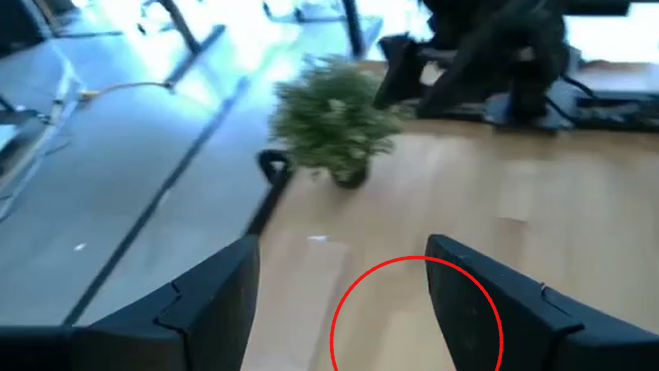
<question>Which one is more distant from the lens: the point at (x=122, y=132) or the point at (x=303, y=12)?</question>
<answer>point at (x=303, y=12)</answer>
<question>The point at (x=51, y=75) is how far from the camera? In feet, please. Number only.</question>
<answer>10.7</answer>
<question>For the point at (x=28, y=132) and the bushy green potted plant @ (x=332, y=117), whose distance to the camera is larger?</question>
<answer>point at (x=28, y=132)</answer>
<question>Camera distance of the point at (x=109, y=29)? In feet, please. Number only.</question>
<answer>11.8</answer>
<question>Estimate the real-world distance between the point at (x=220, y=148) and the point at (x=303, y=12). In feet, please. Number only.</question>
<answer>4.5</answer>
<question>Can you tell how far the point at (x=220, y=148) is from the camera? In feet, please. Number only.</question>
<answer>7.1</answer>
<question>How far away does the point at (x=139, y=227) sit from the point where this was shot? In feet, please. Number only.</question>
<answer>6.2</answer>
